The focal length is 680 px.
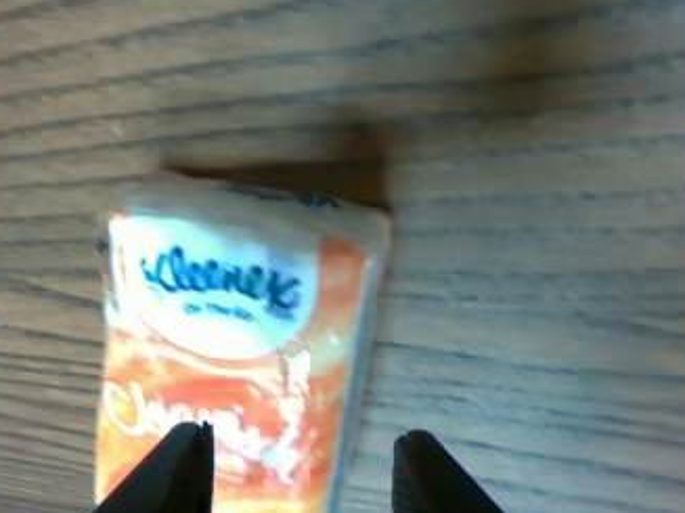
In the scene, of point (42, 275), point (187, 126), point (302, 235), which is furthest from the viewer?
point (42, 275)

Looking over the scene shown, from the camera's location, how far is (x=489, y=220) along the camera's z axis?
0.435ft

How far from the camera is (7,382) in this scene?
0.18 m

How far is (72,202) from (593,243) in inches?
4.37

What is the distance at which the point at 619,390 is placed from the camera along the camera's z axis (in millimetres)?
142

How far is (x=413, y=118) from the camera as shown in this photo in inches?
5.00

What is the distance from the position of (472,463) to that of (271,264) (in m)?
0.07

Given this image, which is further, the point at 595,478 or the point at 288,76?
the point at 595,478

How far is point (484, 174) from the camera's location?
0.13 m

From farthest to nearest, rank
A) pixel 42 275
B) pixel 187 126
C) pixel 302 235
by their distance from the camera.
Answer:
1. pixel 42 275
2. pixel 187 126
3. pixel 302 235

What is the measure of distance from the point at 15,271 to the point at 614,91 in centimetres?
13.9

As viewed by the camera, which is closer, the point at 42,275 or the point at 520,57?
the point at 520,57

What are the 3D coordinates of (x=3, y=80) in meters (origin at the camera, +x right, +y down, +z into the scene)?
(-0.074, -0.038, 0.142)

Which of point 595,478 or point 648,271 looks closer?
point 648,271

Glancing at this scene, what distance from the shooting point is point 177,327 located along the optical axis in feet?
0.40

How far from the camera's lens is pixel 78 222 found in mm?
153

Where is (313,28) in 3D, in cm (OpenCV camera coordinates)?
(-0.6, -4.2, 12.4)

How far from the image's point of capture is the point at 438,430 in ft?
0.51

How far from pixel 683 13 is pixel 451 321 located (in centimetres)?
7.0

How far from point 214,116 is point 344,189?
30mm

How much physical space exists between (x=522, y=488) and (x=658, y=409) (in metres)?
0.04

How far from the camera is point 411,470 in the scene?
0.271ft

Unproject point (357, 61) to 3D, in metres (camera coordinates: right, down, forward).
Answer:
(0.003, -0.036, 0.125)
